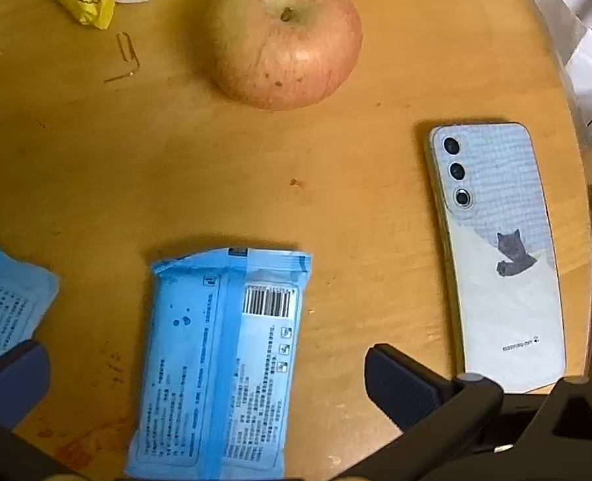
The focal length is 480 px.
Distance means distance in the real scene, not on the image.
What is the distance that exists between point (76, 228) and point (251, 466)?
0.15 metres

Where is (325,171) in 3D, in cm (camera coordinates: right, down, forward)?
(1.7, -3.7, 26.5)

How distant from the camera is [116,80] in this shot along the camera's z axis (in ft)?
0.84

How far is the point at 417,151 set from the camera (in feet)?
0.90

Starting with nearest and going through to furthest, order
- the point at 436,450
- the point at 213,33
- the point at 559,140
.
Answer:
the point at 436,450
the point at 213,33
the point at 559,140

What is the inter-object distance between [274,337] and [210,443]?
0.201ft

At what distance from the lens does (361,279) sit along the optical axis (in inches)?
10.22

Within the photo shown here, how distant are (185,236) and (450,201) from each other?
0.14 m

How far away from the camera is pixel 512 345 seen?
25.6cm

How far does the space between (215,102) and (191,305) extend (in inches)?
4.47

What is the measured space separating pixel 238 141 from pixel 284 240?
6.0 centimetres

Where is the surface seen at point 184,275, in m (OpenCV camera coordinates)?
(-0.053, 0.017, 0.232)

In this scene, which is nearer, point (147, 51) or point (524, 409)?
point (524, 409)

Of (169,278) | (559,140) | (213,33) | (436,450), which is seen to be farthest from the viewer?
(559,140)

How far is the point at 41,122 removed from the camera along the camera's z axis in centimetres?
24.6

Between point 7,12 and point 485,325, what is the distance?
1.151 feet

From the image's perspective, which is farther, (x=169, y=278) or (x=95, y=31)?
(x=95, y=31)

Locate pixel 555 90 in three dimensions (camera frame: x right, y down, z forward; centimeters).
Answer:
(18.8, -10.2, 30.0)

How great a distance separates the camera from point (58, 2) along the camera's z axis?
259 millimetres

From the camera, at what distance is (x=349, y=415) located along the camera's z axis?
248mm

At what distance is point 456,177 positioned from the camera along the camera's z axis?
26.5 centimetres

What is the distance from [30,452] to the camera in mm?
60
